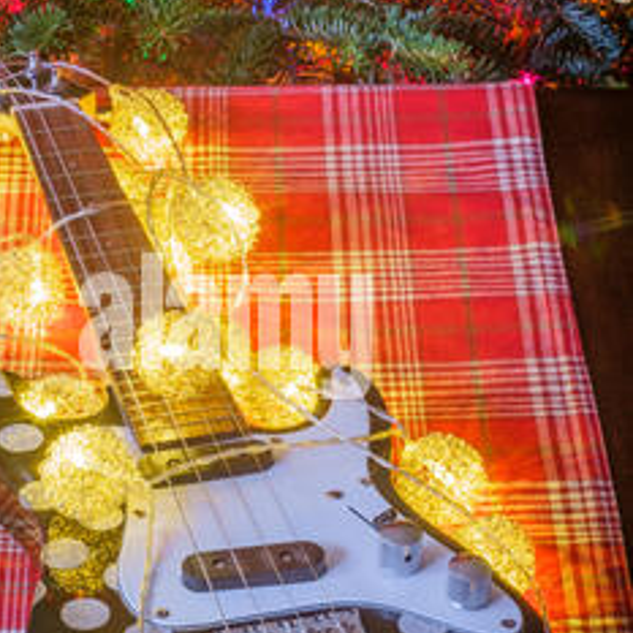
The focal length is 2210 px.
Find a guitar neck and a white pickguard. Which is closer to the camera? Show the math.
Guitar neck: pixel (115, 278), depth ≈ 121.4 cm
White pickguard: pixel (286, 522), depth ≈ 108.5 cm
Depths: 108.5 < 121.4
Answer: white pickguard
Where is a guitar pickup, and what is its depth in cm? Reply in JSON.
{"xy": [254, 566], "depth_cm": 105.8}
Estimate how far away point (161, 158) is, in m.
1.322
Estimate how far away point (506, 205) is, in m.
1.315
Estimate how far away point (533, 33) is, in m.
1.458
